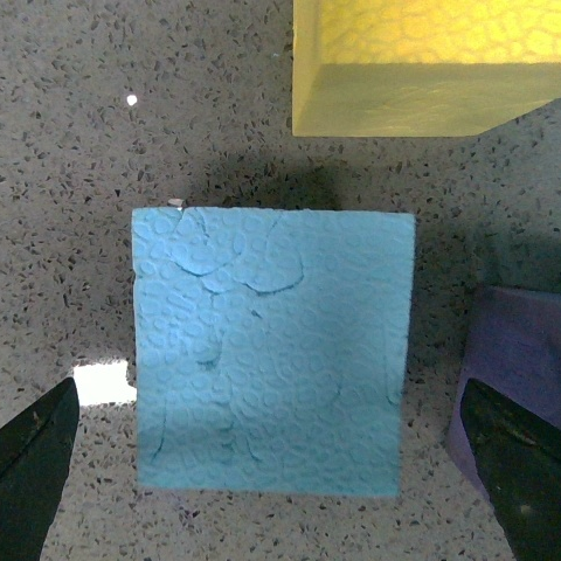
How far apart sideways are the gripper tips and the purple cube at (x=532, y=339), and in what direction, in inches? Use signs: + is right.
+2.6
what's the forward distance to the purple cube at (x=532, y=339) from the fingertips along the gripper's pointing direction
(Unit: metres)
0.014
